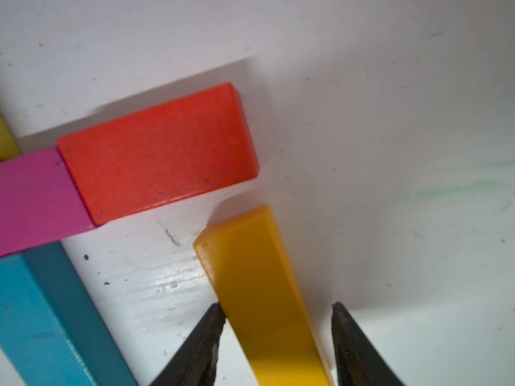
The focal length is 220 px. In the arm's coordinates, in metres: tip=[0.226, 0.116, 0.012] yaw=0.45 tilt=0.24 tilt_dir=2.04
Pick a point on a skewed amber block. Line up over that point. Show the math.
Skewed amber block: pixel (261, 300)
Spot straight below the gripper: (273, 315)
Offset right in the image ≈ -0.004 m
Offset up in the image ≈ 0.014 m
Image right, in the arm's axes = (cos(yaw), sin(yaw)) = (cos(0.45), sin(0.45)) = (0.900, 0.435)
Image up, in the arm's axes = (-sin(yaw), cos(yaw)) = (-0.435, 0.900)
Move = offset right * image right + offset up * image up = -0.004 * (0.900, 0.435) + 0.014 * (-0.435, 0.900) = (-0.010, 0.011) m
Goal = tip + move = (0.226, 0.116) + (-0.010, 0.011) = (0.216, 0.127) m
Length of the move = sqrt((-0.010)^2 + 0.011^2) = 0.015 m
Lined up before the move (within 0.02 m)? 0.015 < 0.02, so yes
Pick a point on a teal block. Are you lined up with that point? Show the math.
Teal block: pixel (14, 317)
Spot straight below the gripper: (273, 315)
Offset right in the image ≈ -0.099 m
Offset up in the image ≈ 0.007 m
Image right, in the arm's axes = (cos(yaw), sin(yaw)) = (cos(0.45), sin(0.45)) = (0.900, 0.435)
Image up, in the arm's axes = (-sin(yaw), cos(yaw)) = (-0.435, 0.900)
Move = offset right * image right + offset up * image up = -0.099 * (0.900, 0.435) + 0.007 * (-0.435, 0.900) = (-0.092, -0.037) m
Goal = tip + move = (0.226, 0.116) + (-0.092, -0.037) = (0.134, 0.079) m
Length of the move = sqrt((-0.092)^2 + (-0.037)^2) = 0.099 m
Lined up (within 0.02 m)? 0.099 >= 0.02, so no
